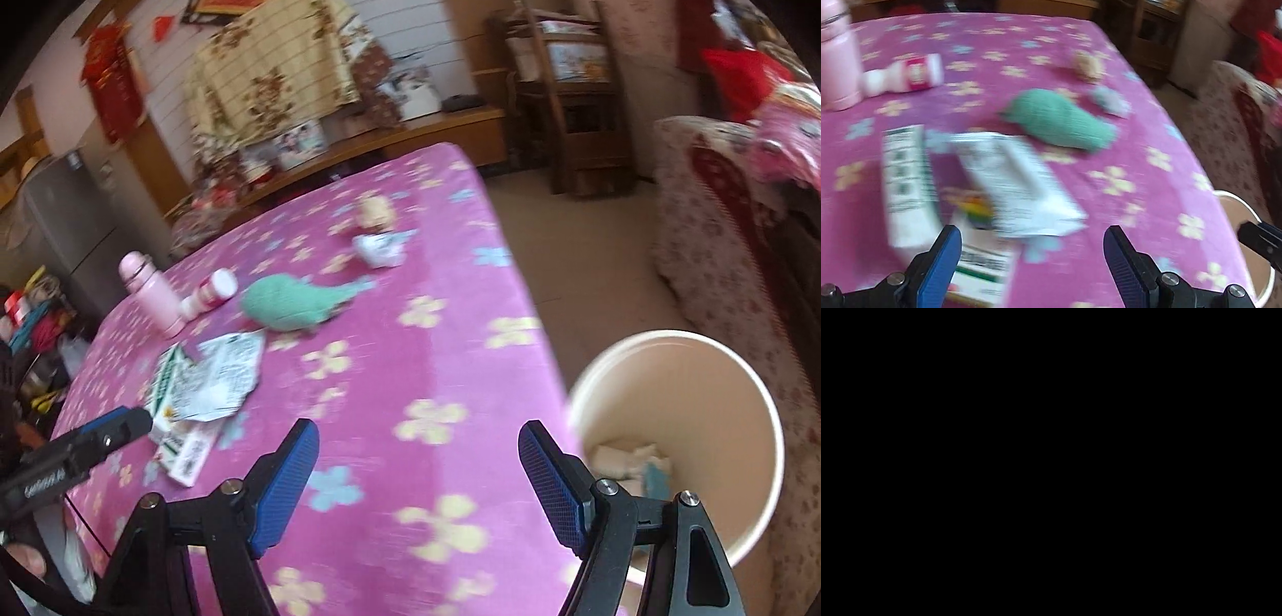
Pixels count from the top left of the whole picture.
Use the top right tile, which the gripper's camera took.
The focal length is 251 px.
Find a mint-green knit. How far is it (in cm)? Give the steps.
Position in the image: (1059, 125)
Opposite edges: (1014, 98), (1106, 148)
Span in pixels = √((1106 − 1014)² + (148 − 98)²) = 105 px
Real span ≈ 12.0 cm
Distance = focal length × real span ÷ span in pixels = 251 × 12.0 ÷ 105 = 28.7 cm
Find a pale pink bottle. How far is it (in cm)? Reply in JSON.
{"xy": [833, 56], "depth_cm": 22.2}
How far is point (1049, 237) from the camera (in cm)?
21.9
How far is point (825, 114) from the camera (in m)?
0.272
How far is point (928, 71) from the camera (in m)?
0.300
